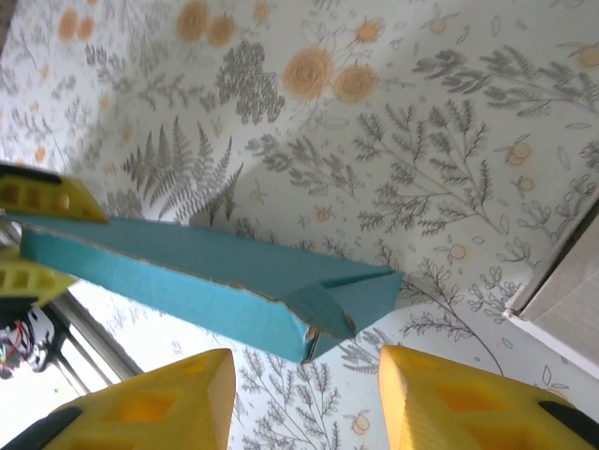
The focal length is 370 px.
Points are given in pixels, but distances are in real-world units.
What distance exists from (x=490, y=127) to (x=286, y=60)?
0.164 metres

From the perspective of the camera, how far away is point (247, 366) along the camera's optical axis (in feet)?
0.969

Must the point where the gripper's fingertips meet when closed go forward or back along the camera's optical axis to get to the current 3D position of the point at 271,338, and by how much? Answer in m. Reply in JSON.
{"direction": "forward", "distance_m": 0.041}

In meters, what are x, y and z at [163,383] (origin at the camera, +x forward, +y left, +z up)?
(0.072, 0.027, -0.031)

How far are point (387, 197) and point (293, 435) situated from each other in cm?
19.0

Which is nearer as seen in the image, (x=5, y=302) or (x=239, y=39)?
(x=5, y=302)

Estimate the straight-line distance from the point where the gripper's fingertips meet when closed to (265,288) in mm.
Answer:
43

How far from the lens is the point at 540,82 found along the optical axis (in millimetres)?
211

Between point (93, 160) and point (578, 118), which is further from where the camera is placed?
point (93, 160)

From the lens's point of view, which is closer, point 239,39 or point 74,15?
point 239,39

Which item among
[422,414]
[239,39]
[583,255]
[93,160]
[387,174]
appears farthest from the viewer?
[93,160]

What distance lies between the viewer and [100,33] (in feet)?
1.362

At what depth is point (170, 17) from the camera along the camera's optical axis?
0.361 meters

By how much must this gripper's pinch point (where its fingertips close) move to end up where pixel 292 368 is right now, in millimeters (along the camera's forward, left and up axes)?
(183, 9, -73)

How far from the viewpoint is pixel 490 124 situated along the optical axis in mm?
222

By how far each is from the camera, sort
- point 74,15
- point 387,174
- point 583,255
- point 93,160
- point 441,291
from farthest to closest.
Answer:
point 74,15, point 93,160, point 387,174, point 441,291, point 583,255

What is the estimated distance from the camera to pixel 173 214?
0.344 meters

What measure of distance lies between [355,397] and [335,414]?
2.1 cm

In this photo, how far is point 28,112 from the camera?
1.573ft

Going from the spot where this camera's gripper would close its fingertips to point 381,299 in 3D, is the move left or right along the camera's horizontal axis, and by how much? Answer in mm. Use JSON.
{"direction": "right", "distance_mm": 45}

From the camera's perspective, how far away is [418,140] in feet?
0.793

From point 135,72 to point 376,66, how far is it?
0.264 metres

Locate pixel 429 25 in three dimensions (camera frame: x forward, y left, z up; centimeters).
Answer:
(24.3, -8.5, 13.3)

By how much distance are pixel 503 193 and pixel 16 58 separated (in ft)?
2.058

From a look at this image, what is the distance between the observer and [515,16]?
0.719ft

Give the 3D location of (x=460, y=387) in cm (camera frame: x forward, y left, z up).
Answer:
(7.1, -3.1, -3.2)

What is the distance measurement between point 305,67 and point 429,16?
9.4 cm
